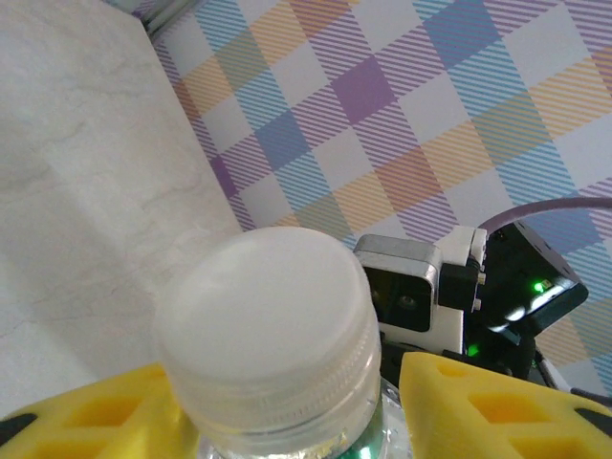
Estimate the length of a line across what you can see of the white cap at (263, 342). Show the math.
Actual size ≈ 3.9 cm
Endpoints: (162, 360), (376, 323)
Size in the image = √((376 − 162)² + (360 − 323)²) = 217 px
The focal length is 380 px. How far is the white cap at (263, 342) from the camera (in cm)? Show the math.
Distance from the camera = focal length × actual size ÷ size in the image = 380 × 3.9 ÷ 217 = 6.8 cm
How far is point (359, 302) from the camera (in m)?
0.068
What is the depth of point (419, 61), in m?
0.620
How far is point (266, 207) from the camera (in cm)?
75.5
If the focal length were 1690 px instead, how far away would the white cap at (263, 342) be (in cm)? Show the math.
Distance from the camera = focal length × actual size ÷ size in the image = 1690 × 3.9 ÷ 217 = 30.4 cm
